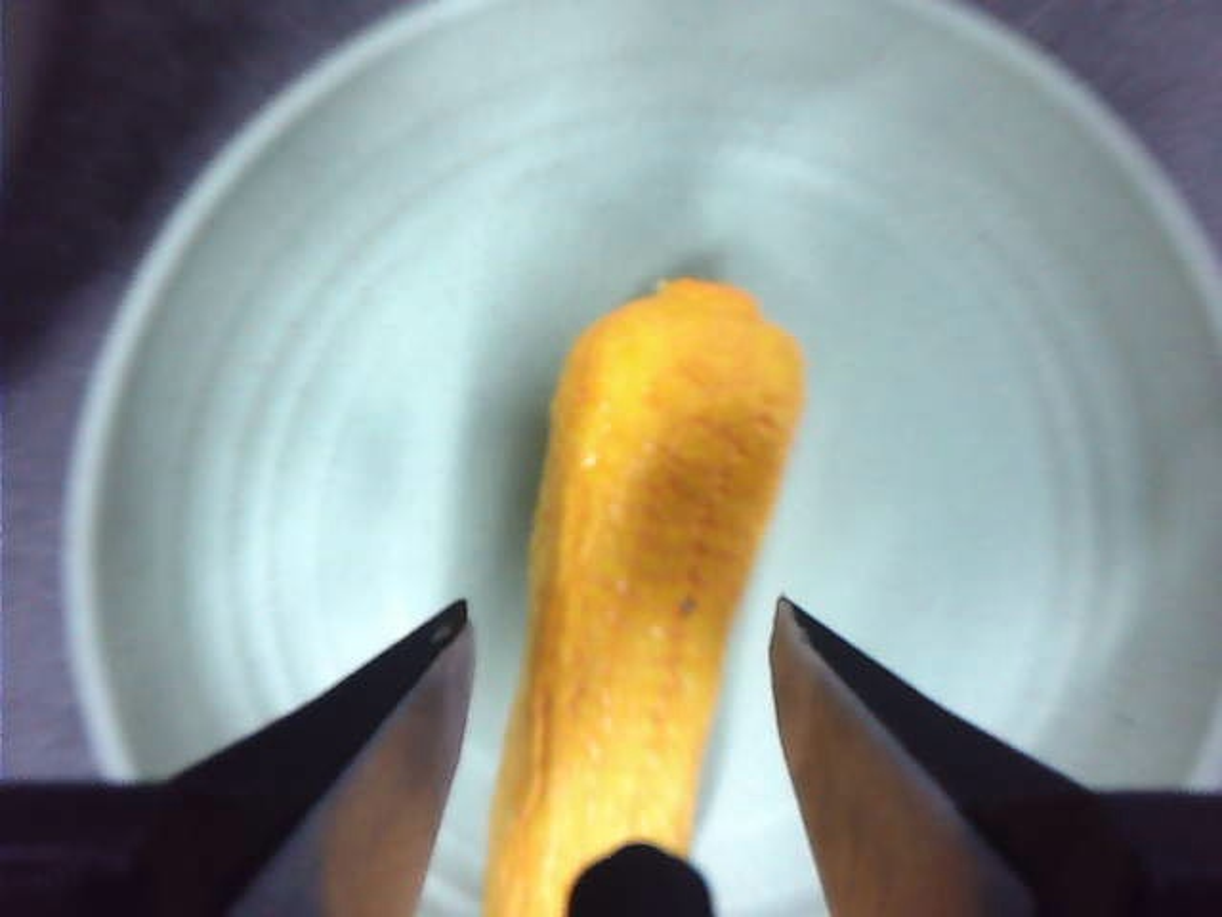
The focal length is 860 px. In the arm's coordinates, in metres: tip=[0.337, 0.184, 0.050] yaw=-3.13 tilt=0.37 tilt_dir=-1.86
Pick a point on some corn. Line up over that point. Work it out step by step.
Corn: at (657, 572)
Spot straight below the gripper: (624, 620)
Offset right in the image: about 0.005 m
Offset up in the image: about 0.008 m
Image right, in the arm's axes = (cos(yaw), sin(yaw)) = (cos(-3.13), sin(-3.13)) = (-1.000, -0.012)
Image up, in the arm's axes = (-sin(yaw), cos(yaw)) = (0.012, -1.000)
Move = offset right * image right + offset up * image up = 0.005 * (-1.000, -0.012) + 0.008 * (0.012, -1.000) = (-0.005, -0.008) m
New position = tip + move = (0.337, 0.184) + (-0.005, -0.008) = (0.332, 0.176) m
Length of the move = sqrt((-0.005)^2 + (-0.008)^2) = 0.009 m
Already lined up (within 0.02 m)? 0.009 < 0.02, so yes
